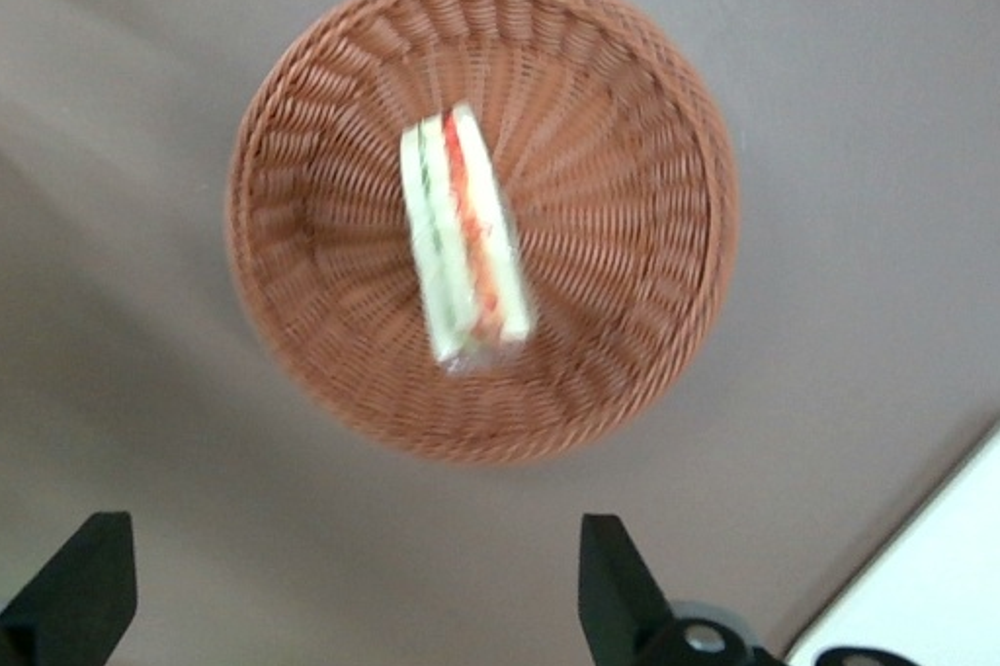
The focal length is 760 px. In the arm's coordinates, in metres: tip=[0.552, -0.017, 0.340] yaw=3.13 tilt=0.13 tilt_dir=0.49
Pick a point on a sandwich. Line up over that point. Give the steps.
Sandwich: at (467, 243)
Where the gripper would land: (444, 282)
Gap right in the picture ≈ 0.011 m
Gap up in the picture ≈ 0.018 m
Picture right, in the arm's axes = (cos(yaw), sin(yaw)) = (cos(3.13), sin(3.13)) = (-1.000, 0.012)
Picture up, in the arm's axes = (-sin(yaw), cos(yaw)) = (-0.012, -1.000)
Move = gap right × picture right + gap up × picture up = 0.011 × (-1.000, 0.012) + 0.018 × (-0.012, -1.000) = (-0.011, -0.018) m
Target = tip + move = (0.552, -0.017) + (-0.011, -0.018) = (0.541, -0.035) m
Length of the move = √((-0.011)² + (-0.018)²) = 0.021 m
Already lined up (within 0.02 m)? 0.021 ≥ 0.02, so no
